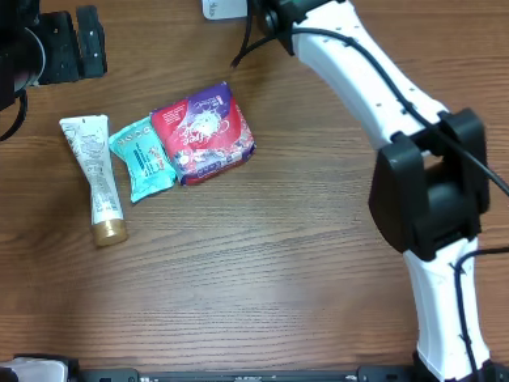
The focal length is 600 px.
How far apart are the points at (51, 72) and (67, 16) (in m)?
0.056
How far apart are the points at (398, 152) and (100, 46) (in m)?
0.290
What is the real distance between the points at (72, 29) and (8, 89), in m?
0.138
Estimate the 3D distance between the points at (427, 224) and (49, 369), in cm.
41.9
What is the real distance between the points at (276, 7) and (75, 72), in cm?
22.7
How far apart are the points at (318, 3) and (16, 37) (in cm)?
30.7
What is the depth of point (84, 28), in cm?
57.8
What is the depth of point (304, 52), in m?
0.631
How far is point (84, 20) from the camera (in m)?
0.576
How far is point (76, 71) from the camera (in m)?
0.563
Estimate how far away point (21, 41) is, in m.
0.506
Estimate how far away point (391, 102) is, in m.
0.538
